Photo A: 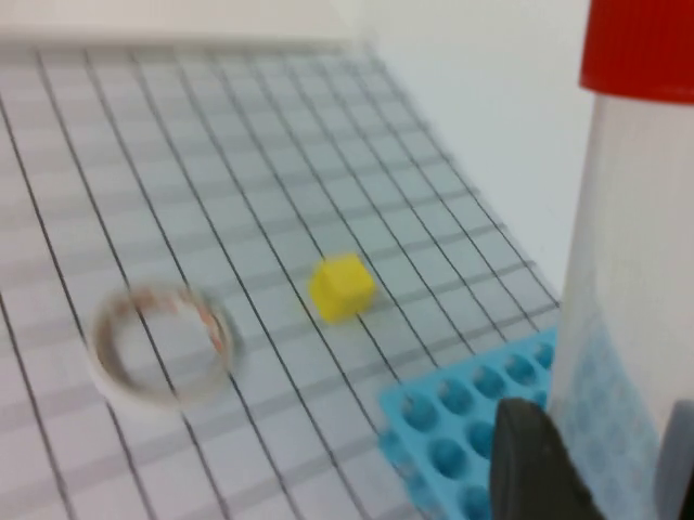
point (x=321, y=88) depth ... 750 mm
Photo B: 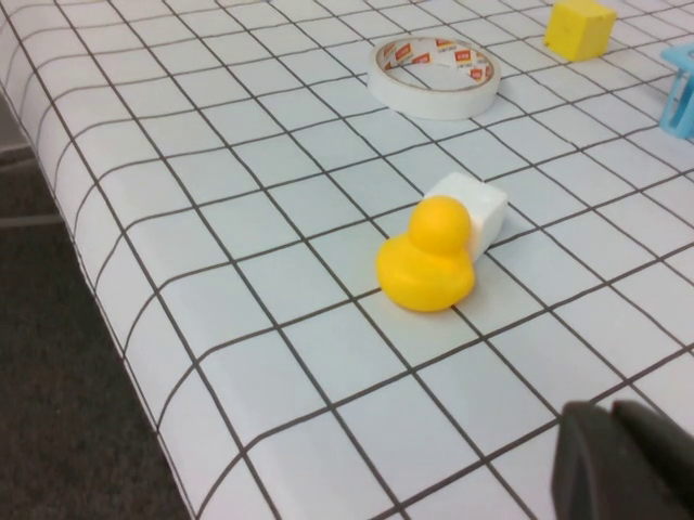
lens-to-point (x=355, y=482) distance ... 237 mm
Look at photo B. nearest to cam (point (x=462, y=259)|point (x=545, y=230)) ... point (x=462, y=259)
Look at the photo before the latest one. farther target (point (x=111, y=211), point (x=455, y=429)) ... point (x=111, y=211)
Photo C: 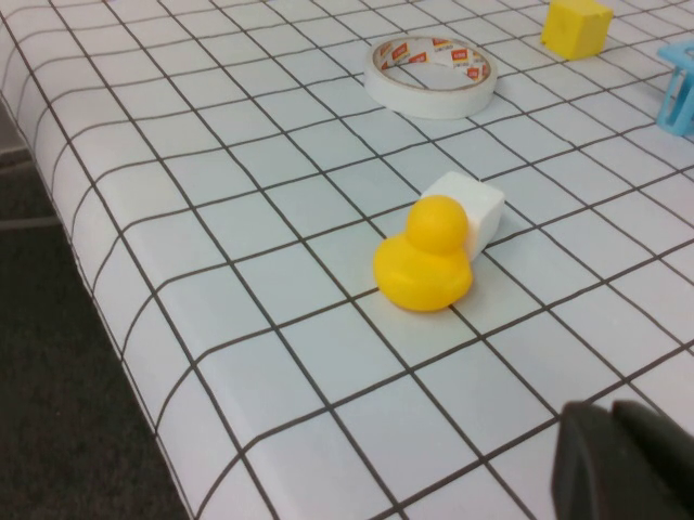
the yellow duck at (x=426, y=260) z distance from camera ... 294 mm
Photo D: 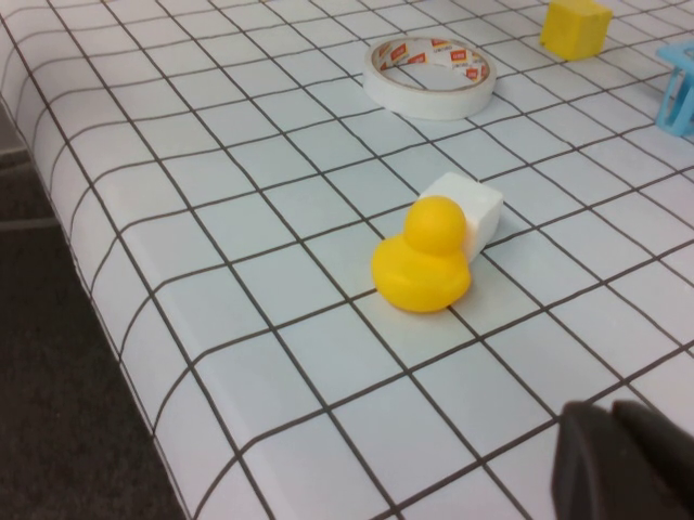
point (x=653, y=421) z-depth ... 102 mm
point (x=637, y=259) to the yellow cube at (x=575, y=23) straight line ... 247 mm
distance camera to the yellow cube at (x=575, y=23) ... 503 mm
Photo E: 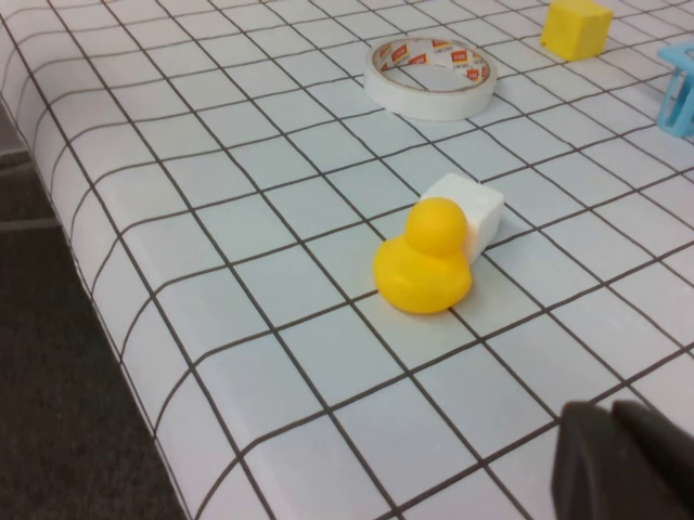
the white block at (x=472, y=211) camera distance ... 312 mm
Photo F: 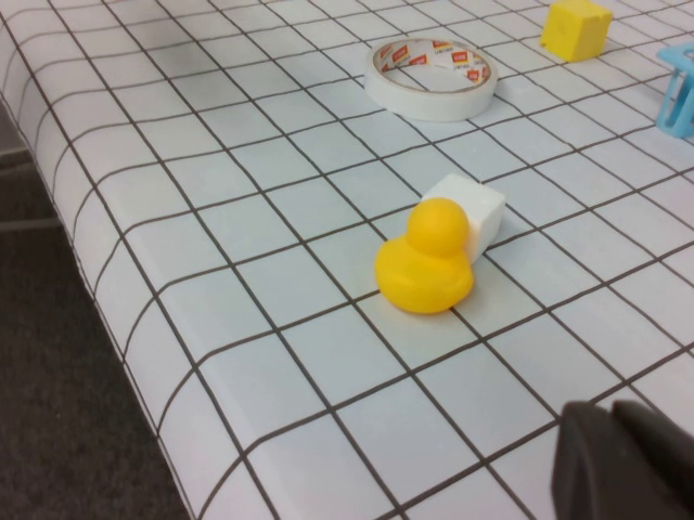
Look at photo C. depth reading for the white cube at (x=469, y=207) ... 314 mm
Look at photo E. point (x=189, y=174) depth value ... 358 mm
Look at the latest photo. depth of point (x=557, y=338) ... 296 mm
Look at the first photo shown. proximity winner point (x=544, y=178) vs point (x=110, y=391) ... point (x=110, y=391)
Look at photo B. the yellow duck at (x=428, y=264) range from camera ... 293 mm
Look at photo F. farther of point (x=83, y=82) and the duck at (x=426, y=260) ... point (x=83, y=82)
